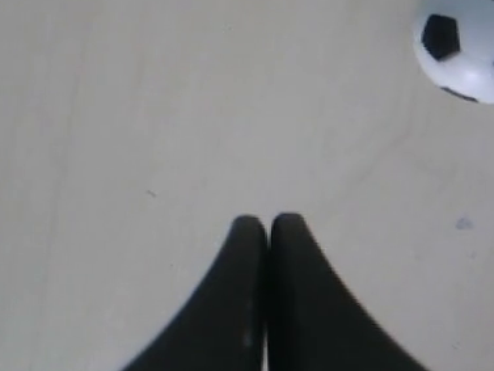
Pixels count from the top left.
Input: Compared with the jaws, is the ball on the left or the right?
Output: right
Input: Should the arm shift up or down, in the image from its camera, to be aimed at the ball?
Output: up
